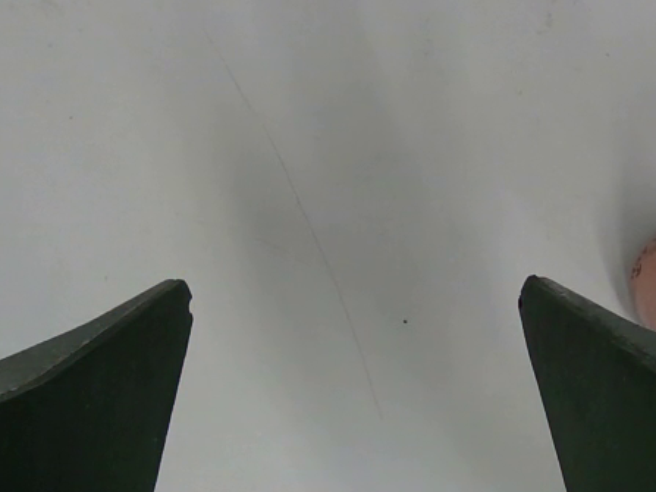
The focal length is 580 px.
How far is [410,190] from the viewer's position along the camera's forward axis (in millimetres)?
325

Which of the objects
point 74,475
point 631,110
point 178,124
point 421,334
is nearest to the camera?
point 74,475

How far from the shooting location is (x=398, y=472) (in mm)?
349

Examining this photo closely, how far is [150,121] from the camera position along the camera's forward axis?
1.241 feet

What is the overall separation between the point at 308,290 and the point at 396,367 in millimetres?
70

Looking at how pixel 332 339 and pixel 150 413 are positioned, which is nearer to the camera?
pixel 150 413

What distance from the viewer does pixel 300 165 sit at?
34.6 cm

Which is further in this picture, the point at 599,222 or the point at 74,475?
the point at 599,222

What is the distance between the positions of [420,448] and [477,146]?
180 millimetres

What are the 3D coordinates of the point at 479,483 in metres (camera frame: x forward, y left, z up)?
(0.333, -0.088, -0.138)

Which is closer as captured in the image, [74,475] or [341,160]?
[74,475]

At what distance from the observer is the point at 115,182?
0.394 meters

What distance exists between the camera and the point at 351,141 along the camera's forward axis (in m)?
0.333

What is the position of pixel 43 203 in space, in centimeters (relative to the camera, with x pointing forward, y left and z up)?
(41.7, 20.2, 3.1)

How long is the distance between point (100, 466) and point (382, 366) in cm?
25.4

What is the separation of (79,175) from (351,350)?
0.733 feet

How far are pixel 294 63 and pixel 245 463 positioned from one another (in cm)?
25.8

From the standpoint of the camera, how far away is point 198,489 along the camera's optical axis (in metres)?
0.401

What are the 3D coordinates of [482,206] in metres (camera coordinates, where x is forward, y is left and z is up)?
(0.312, -0.085, 0.022)

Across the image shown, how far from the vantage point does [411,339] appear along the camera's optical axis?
13.21 inches

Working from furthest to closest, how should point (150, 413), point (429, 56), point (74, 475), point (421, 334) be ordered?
point (421, 334), point (429, 56), point (150, 413), point (74, 475)

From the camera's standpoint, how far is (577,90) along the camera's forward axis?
28.7cm

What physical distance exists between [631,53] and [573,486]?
0.240 m
